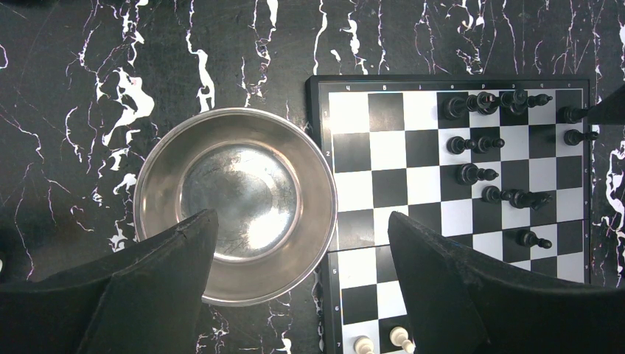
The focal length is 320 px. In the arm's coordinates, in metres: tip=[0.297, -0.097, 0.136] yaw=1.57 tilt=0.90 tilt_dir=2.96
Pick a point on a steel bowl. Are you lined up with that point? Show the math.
Steel bowl: at (235, 164)
Where the gripper would land if lowered straight down: (272, 201)
Error right in the picture ≈ -0.030 m
Error up in the picture ≈ 0.029 m
Picture right, in the arm's axes = (cos(yaw), sin(yaw)) = (cos(1.57), sin(1.57)) = (0.001, 1.000)
Picture up, in the arm's axes = (-sin(yaw), cos(yaw)) = (-1.000, 0.001)
Move = error right × picture right + error up × picture up = -0.030 × (0.001, 1.000) + 0.029 × (-1.000, 0.001) = (-0.029, -0.030) m
Goal = tip + move = (0.297, -0.097) + (-0.029, -0.030) = (0.268, -0.127) m
Length of the move = √((-0.029)² + (-0.030)²) = 0.042 m
Lined up (within 0.02 m)? 0.042 ≥ 0.02, so no
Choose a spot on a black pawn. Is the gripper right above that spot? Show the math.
Black pawn: at (575, 136)
Where the gripper would land if lowered straight down: (272, 201)
Error right in the picture ≈ 0.281 m
Error up in the picture ≈ 0.060 m
Picture right, in the arm's axes = (cos(yaw), sin(yaw)) = (cos(1.57), sin(1.57)) = (0.001, 1.000)
Picture up, in the arm's axes = (-sin(yaw), cos(yaw)) = (-1.000, 0.001)
Move = error right × picture right + error up × picture up = 0.281 × (0.001, 1.000) + 0.060 × (-1.000, 0.001) = (-0.060, 0.281) m
Goal = tip + move = (0.297, -0.097) + (-0.060, 0.281) = (0.237, 0.184) m
Length of the move = √((-0.060)² + 0.281²) = 0.287 m
Lined up (within 0.02 m)? 0.287 ≥ 0.02, so no
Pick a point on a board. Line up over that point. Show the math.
Board: at (382, 132)
Where the gripper would land if lowered straight down: (272, 201)
Error right in the picture ≈ 0.089 m
Error up in the picture ≈ 0.057 m
Picture right, in the arm's axes = (cos(yaw), sin(yaw)) = (cos(1.57), sin(1.57)) = (0.001, 1.000)
Picture up, in the arm's axes = (-sin(yaw), cos(yaw)) = (-1.000, 0.001)
Move = error right × picture right + error up × picture up = 0.089 × (0.001, 1.000) + 0.057 × (-1.000, 0.001) = (-0.057, 0.089) m
Goal = tip + move = (0.297, -0.097) + (-0.057, 0.089) = (0.240, -0.008) m
Length of the move = √((-0.057)² + 0.089²) = 0.106 m
Already lined up (within 0.02 m)? 0.106 ≥ 0.02, so no
